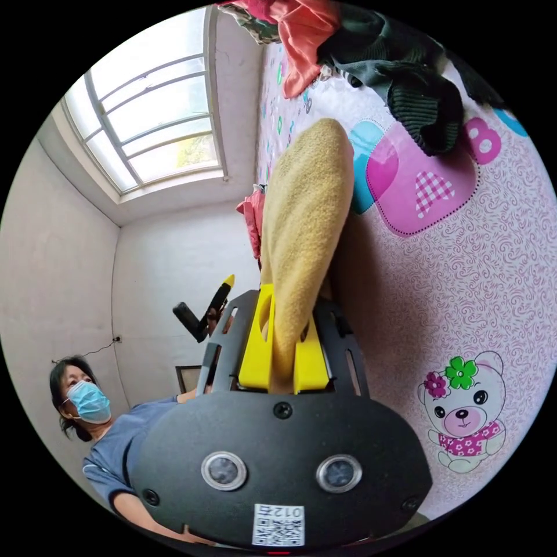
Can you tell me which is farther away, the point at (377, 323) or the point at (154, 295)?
The point at (154, 295).

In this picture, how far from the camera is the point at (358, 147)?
22 centimeters.

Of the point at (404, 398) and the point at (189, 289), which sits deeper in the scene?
The point at (189, 289).

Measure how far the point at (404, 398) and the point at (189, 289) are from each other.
303 centimeters.

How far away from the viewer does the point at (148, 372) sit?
216 centimeters.

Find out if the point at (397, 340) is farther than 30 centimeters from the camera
No.

